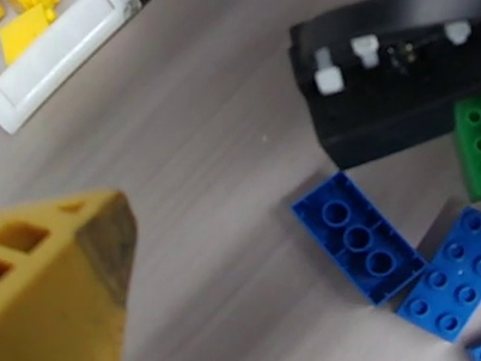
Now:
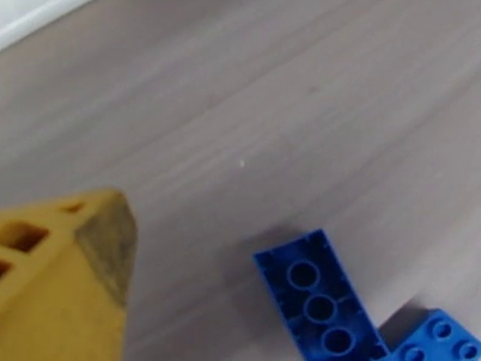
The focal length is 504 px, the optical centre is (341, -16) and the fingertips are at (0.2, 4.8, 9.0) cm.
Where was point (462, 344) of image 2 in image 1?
out of view
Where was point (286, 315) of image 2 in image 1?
[332, 251]
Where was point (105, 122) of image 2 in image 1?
[145, 136]
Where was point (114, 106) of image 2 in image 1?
[148, 121]
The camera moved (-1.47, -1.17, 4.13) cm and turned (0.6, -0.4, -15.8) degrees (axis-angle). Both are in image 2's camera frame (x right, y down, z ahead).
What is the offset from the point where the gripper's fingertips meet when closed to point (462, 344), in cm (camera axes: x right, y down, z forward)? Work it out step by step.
Same point in image 1: out of view, so can't triangulate
Depth ≈ 15.7 cm
Right of the camera ≈ 4.9 cm
Down from the camera ≈ 14.7 cm
From the fingertips = (right, down, depth) − fingertips = (4.9, 14.7, 15.7) − (0.2, 4.8, 9.0) = (4.7, 9.9, 6.7) cm
Would closing now pinch that exact spot? no
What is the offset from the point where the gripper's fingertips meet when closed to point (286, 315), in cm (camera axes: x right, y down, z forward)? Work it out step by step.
Same point in image 1: (332, 251)
Lens distortion: too large to triangulate
Depth ≈ 16.6 cm
Right of the camera ≈ -2.2 cm
Down from the camera ≈ 13.3 cm
From the fingertips = (right, down, depth) − fingertips = (-2.2, 13.3, 16.6) − (0.2, 4.8, 9.0) = (-2.4, 8.5, 7.6) cm
Would closing now pinch that exact spot? no
